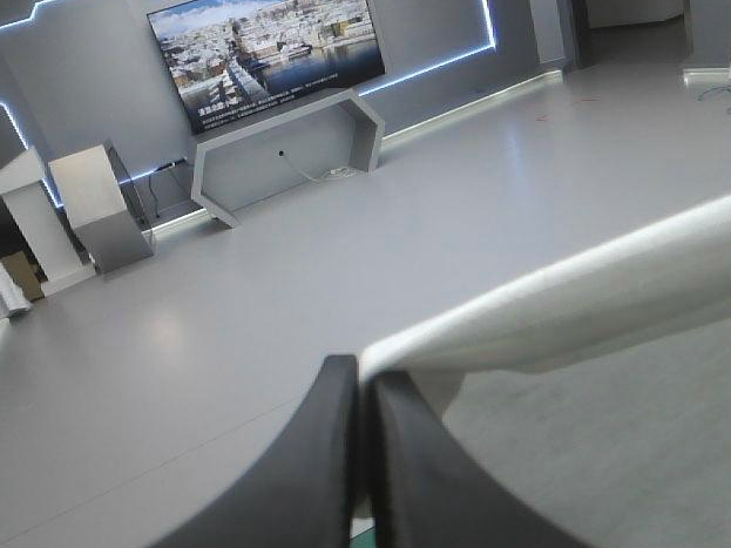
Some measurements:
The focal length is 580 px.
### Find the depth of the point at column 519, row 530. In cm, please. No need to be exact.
Roughly 6 centimeters.

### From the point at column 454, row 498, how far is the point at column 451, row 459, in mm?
Roughly 10 millimeters.

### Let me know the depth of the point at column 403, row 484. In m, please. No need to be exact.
Roughly 0.07 meters.

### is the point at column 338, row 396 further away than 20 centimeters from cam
No.

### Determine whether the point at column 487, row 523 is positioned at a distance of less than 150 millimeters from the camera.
Yes.

